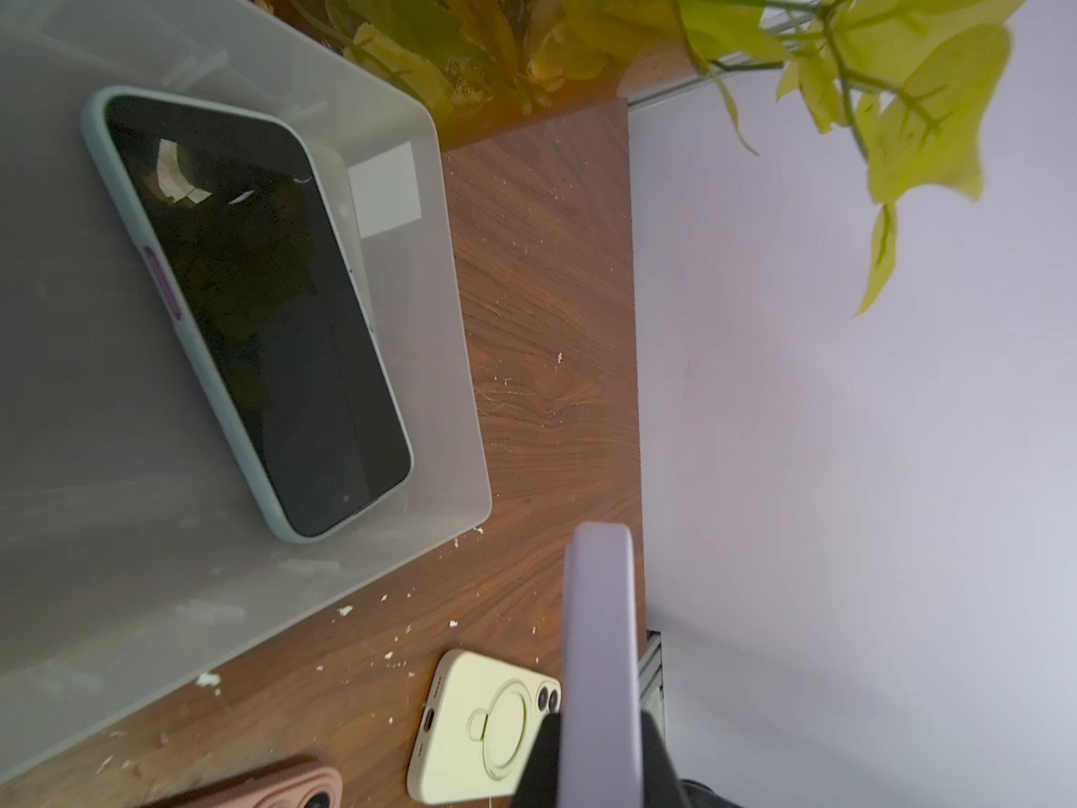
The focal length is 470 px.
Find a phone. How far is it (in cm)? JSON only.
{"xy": [207, 170], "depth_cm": 16.6}
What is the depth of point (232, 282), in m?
0.17
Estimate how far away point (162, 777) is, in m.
0.16
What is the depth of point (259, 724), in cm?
18.9
